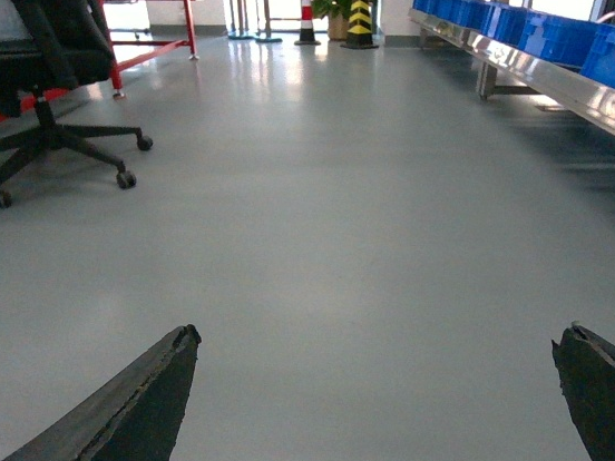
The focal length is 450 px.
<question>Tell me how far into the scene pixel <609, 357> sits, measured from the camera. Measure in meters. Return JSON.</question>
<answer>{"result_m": 0.08}</answer>
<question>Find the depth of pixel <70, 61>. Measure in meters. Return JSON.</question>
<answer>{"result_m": 1.42}</answer>
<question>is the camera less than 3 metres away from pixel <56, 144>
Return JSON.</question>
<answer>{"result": true}</answer>
